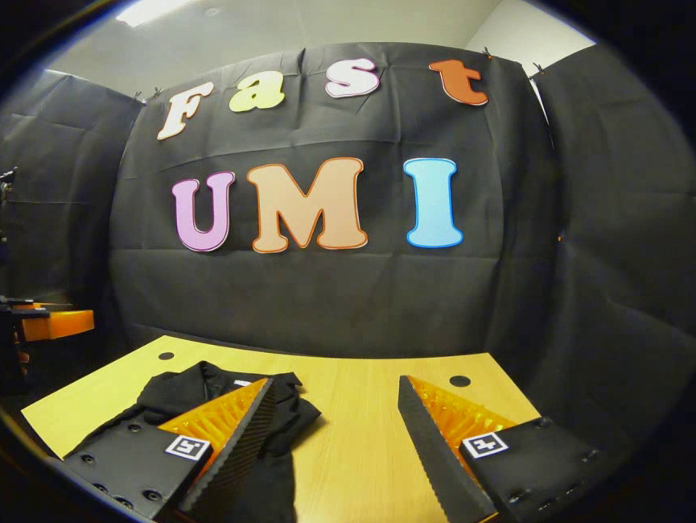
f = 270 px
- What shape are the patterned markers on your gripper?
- The markers are square.
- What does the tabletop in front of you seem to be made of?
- Light-coloured wood or wood laminate
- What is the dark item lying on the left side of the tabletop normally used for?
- It looks like a piece of clothing, which is normally worn on the body.
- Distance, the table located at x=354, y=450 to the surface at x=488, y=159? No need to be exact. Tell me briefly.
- 87 cm
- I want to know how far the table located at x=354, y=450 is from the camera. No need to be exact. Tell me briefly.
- 33 cm.
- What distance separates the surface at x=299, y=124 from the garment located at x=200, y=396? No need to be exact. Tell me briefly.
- Roughly 92 cm.
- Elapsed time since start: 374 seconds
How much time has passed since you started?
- 374 seconds have passed since the start.
